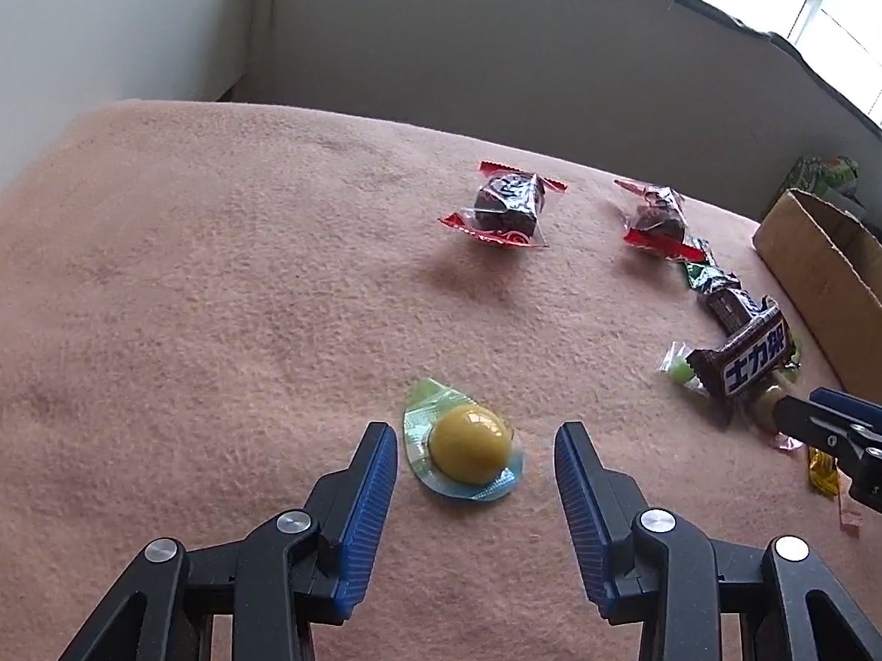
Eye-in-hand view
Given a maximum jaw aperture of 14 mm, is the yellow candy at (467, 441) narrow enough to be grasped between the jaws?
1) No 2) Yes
1) No
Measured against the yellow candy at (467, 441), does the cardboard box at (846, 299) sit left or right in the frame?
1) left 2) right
2) right
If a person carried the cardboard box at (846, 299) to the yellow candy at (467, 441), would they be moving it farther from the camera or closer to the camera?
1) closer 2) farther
1) closer
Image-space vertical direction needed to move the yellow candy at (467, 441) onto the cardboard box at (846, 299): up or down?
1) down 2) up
2) up
